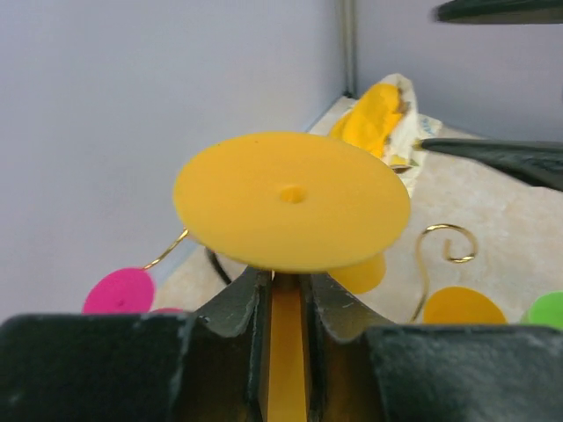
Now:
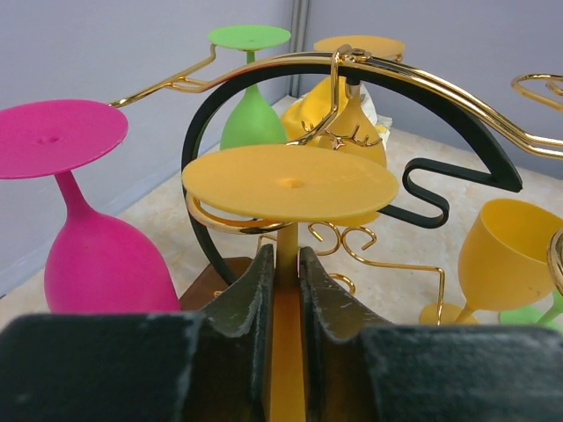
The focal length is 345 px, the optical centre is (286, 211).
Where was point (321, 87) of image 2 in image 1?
[367, 98]
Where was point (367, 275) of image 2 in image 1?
[376, 305]
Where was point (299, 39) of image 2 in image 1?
[347, 42]
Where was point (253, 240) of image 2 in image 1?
hidden
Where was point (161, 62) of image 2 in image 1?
[211, 131]
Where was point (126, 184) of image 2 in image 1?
hidden
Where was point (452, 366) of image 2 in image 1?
on the gripper
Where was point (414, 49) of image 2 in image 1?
[465, 46]
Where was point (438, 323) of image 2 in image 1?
on the gripper
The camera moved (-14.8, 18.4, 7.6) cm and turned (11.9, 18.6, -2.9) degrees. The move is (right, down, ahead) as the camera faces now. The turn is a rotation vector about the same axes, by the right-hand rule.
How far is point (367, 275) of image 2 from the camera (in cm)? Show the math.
Match in image 1: (376, 305)
Lens distortion: small
Corrected for the turn = (376, 305) rotated by (-11.9, -18.6, 2.9) degrees = (257, 386)
Parallax in y = 386 - 275 = 111 px
Pixels from centre = 386 - 211 = 175 px
Depth = (focal length * move down - pixels from centre * move ahead) / parallax = (345 * 18.4 - 175 * 7.6) / 111 = (6348 - 1330) / 111 = 5018 / 111 = 45.2 cm
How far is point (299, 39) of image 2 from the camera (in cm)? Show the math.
Match in image 1: (347, 42)
Lens distortion: small
Corrected for the turn = (347, 42) rotated by (-11.9, -18.6, 2.9) degrees = (239, 125)
Parallax in y = 125 - 39 = 86 px
Pixels from centre = 125 - 211 = -86 px
Depth = (focal length * move down - pixels from centre * move ahead) / parallax = (345 * 18.4 - (-86) * 7.6) / 86 = (6348 - (-653.6)) / 86 = 7001.6 / 86 = 81.4 cm
